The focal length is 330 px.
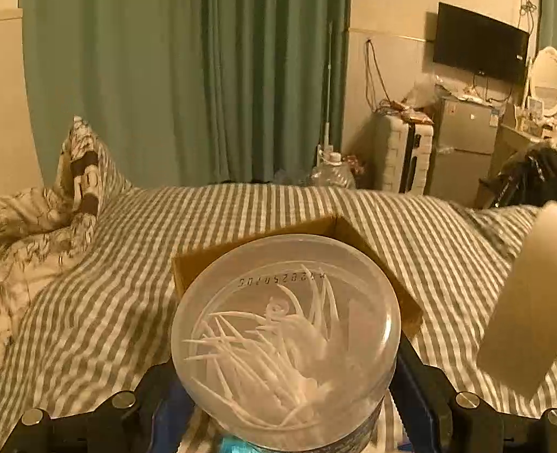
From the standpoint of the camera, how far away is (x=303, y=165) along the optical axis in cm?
237.6

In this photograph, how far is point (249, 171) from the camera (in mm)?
2430

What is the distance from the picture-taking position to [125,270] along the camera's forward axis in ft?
1.60

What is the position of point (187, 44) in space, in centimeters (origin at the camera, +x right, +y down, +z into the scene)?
(-53.9, -106.4, 169.5)

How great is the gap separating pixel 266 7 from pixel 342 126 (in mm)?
982

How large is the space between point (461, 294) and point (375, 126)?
1868mm

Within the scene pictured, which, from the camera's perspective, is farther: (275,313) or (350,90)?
(350,90)

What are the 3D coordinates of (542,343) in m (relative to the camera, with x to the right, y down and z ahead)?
(0.085, 0.036, 0.077)

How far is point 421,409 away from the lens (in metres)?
0.07

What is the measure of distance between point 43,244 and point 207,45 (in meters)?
1.91

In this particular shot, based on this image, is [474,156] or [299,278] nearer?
[299,278]

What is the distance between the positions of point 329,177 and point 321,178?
44 millimetres

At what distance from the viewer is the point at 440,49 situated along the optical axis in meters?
1.77

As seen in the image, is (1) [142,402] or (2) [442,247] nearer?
(1) [142,402]

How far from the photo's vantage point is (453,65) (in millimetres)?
1814

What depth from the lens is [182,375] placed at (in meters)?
0.07

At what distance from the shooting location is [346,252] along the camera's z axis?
0.10m

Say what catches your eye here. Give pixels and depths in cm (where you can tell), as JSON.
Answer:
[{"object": "open cardboard box", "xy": [208, 256]}, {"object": "bed", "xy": [470, 257], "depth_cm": 51.4}]
